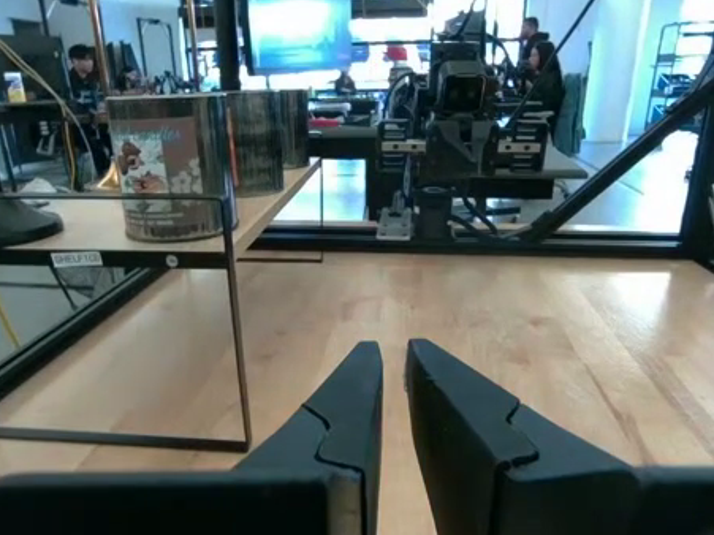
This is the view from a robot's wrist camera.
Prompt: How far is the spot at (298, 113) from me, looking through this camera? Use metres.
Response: 0.589 m

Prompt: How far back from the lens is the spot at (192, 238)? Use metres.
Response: 0.324 m

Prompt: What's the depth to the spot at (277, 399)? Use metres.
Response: 0.415 m

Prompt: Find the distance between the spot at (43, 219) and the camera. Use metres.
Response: 0.342 m

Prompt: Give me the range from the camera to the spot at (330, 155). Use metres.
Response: 1.085 m

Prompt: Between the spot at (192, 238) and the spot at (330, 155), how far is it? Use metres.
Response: 0.793 m

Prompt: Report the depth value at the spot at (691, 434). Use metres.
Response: 0.372 m

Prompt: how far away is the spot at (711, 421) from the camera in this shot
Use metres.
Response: 0.386 m

